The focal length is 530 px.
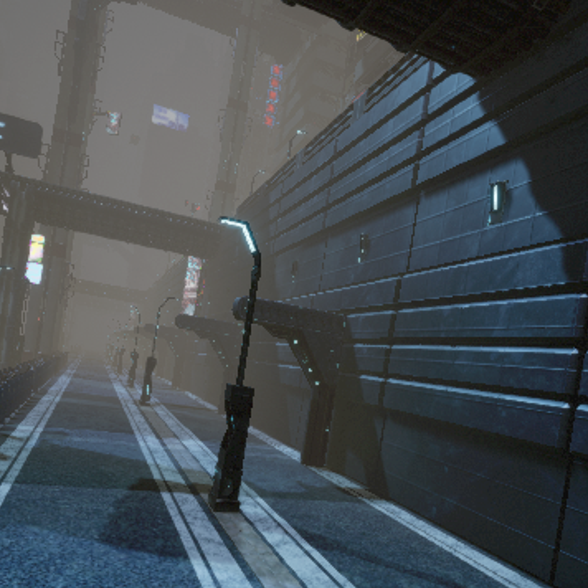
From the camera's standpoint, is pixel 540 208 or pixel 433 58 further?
pixel 433 58

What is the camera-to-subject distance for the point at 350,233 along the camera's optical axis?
18.6m

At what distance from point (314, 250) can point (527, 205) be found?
11.2m

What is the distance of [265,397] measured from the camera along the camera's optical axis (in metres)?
23.8

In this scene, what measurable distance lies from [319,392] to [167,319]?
47.0m

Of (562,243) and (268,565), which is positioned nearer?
(268,565)

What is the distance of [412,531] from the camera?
10440 millimetres

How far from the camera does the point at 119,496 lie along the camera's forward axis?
989 centimetres

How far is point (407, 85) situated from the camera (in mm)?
16556

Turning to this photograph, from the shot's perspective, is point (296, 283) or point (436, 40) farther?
point (296, 283)

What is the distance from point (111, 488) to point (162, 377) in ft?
153

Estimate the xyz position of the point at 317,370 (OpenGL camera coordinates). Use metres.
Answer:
(0.76, -2.54, -16.65)

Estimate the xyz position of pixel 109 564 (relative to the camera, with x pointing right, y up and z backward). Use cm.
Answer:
(-250, -367, -666)

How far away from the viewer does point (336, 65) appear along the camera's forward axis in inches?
2585

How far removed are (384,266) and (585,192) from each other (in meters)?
6.78

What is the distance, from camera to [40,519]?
7980 millimetres

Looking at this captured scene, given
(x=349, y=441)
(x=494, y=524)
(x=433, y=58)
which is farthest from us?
(x=349, y=441)

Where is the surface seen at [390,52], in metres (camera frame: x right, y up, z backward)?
(7.07, 17.24, -42.18)

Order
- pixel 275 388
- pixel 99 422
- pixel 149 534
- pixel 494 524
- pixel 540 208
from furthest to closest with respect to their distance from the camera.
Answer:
pixel 275 388 → pixel 99 422 → pixel 540 208 → pixel 494 524 → pixel 149 534

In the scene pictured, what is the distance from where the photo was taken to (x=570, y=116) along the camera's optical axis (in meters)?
10.3

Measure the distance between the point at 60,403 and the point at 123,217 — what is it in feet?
56.2

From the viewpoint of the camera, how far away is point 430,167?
1435 cm

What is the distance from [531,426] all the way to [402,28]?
27.2 ft
